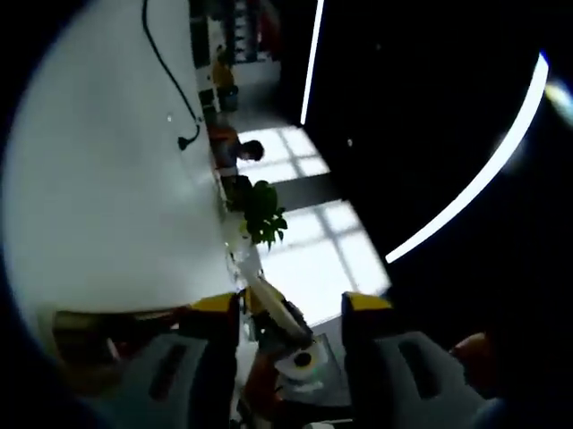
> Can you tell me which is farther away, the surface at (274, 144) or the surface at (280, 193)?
The surface at (274, 144).
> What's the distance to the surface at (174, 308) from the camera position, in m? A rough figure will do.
0.19 metres.
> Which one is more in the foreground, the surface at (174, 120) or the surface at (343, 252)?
The surface at (174, 120).
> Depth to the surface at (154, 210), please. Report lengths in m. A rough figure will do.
0.22 metres.
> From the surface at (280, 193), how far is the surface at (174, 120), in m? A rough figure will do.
2.78 metres.
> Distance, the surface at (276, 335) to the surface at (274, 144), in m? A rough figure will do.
3.98 metres.
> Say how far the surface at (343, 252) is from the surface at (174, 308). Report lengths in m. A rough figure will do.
2.74 metres.
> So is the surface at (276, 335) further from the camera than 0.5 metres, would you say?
Nope.
